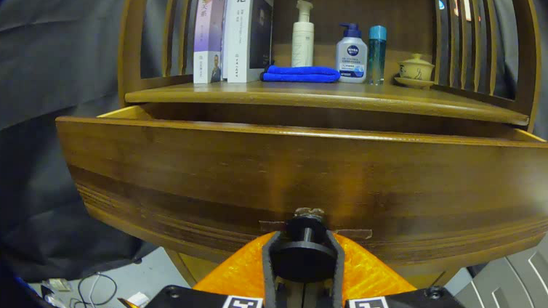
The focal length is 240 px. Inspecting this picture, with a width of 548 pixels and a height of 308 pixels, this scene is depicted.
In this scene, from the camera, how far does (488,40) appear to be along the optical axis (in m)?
0.211

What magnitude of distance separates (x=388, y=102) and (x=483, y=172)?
13.0 cm

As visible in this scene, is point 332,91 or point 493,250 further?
point 332,91

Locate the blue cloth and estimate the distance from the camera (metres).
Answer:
(301, 74), 0.381 metres

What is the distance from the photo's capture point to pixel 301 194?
142mm

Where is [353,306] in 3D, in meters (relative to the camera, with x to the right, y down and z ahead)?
(0.024, 0.060, 0.061)

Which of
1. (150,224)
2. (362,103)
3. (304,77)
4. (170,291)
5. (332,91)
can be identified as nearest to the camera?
(170,291)

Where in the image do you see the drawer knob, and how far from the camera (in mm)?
(304, 259), 111 mm

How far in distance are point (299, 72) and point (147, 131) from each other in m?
0.300

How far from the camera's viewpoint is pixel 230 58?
0.355 meters

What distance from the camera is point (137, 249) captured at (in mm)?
793

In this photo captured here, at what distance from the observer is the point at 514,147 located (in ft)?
0.304

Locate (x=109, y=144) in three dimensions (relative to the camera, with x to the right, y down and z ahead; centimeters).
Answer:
(-14.1, -0.6, 16.6)

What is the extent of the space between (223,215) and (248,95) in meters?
0.141

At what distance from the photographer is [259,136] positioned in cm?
13.3

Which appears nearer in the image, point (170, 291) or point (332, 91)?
point (170, 291)

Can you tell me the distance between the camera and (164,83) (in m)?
0.350

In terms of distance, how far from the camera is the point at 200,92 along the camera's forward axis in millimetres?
252

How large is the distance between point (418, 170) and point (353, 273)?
0.248 ft
